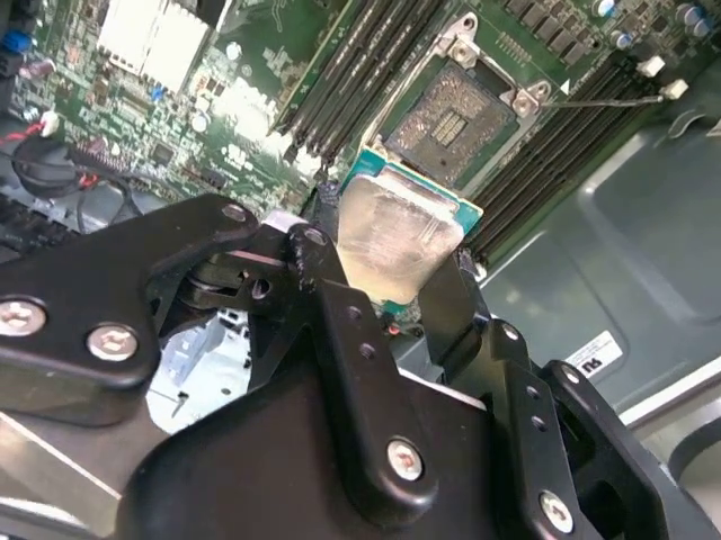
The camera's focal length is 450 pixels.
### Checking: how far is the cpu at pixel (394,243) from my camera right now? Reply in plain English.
The camera depth at the cpu at pixel (394,243) is 147 mm.

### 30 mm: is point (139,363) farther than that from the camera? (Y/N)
Y.

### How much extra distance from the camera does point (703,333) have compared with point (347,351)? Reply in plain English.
Depth-wise, point (703,333) exceeds point (347,351) by 98 mm.

